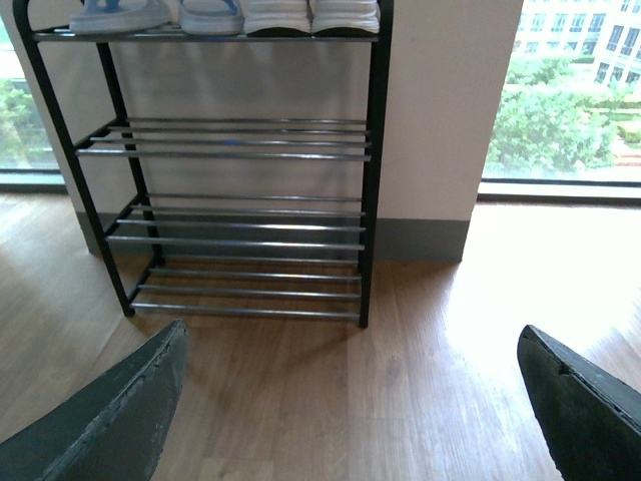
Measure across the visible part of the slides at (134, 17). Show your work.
Actual span: about 12.8 cm
Edge pixels: (73, 17), (169, 17)
Span in the image = 169 - 73 = 96 px
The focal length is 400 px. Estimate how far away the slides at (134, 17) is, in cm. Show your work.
Depth = focal length * actual span / span in the image = 400 * 12.8 / 96 = 53.3 cm
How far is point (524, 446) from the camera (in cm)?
60.5
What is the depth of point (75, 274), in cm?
95.0
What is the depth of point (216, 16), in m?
0.52
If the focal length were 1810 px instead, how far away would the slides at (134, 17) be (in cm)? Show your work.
Depth = focal length * actual span / span in the image = 1810 * 12.8 / 96 = 241.3 cm
